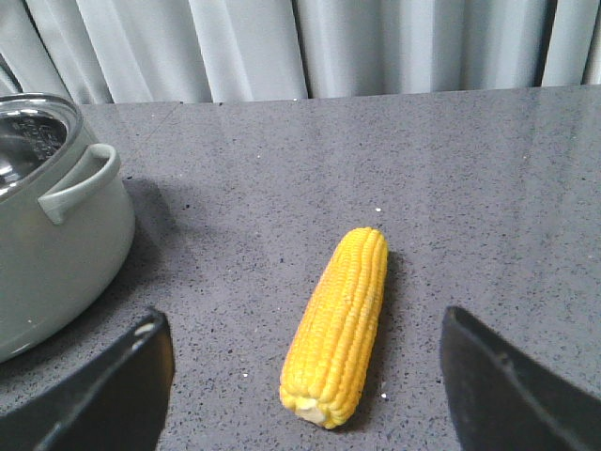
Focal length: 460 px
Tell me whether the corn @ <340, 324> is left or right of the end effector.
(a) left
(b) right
b

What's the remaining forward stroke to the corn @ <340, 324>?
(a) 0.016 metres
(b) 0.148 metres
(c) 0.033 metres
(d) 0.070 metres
b

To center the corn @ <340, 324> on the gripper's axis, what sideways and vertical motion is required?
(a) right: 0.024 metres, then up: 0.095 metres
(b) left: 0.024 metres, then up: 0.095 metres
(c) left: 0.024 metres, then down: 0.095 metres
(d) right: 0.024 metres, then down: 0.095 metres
d

